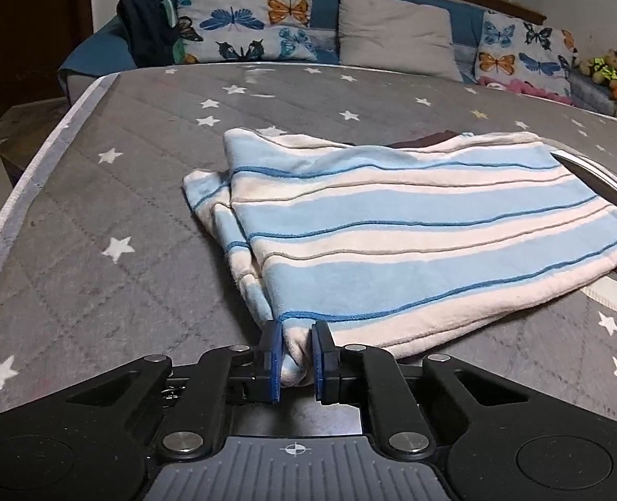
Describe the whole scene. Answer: A striped cloth in light blue and cream lies folded on a grey surface patterned with pale stars. A black two-fingered gripper is at the near edge of the cloth. Behind the surface is a blue sofa with a plain pale cushion and others printed with butterflies.
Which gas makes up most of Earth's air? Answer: Nitrogen
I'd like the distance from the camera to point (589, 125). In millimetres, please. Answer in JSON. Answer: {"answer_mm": 521}
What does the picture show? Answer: A black gripper is at the edge of a folded striped cloth on a grey star-patterned surface, with a cushioned sofa behind.
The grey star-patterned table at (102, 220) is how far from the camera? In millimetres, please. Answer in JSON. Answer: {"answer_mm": 237}
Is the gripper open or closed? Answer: The gripper is slightly open, with a narrow gap between its fingers.
